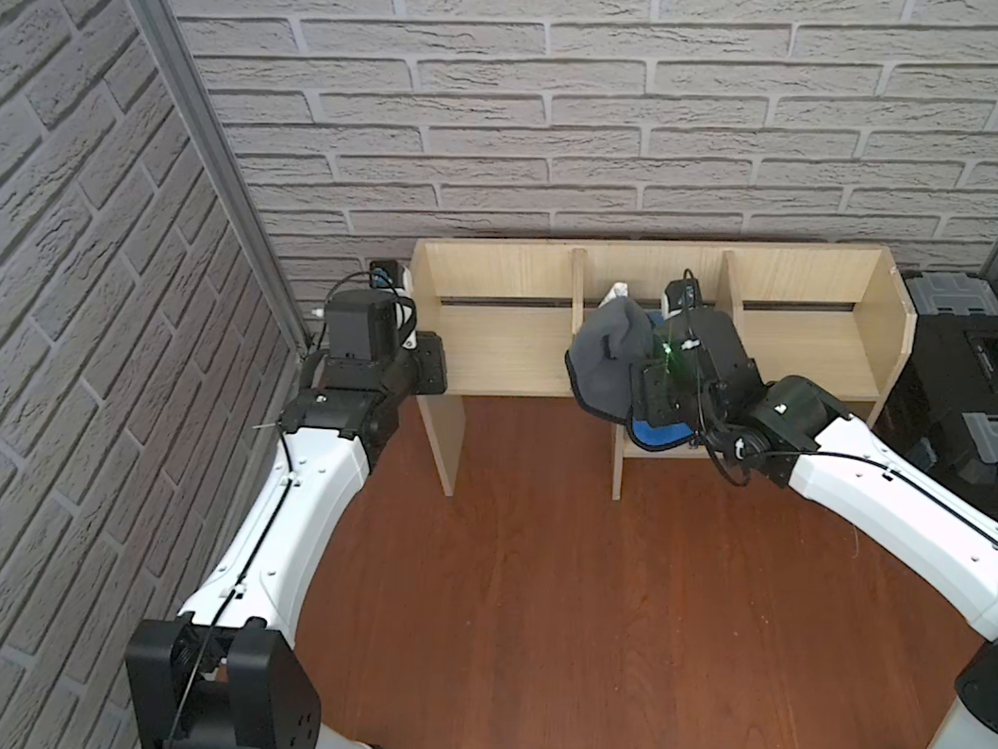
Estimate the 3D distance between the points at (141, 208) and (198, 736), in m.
0.666
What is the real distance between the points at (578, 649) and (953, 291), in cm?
78.1
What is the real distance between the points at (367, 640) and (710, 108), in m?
0.850
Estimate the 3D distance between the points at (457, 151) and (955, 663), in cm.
96.8
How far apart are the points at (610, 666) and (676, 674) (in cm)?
8.4
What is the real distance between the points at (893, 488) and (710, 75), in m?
0.643
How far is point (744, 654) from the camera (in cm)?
88.9
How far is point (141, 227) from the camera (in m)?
0.826
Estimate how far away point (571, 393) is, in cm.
79.8
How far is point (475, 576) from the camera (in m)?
0.950
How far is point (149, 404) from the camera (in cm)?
84.7
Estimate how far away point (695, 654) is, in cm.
88.6
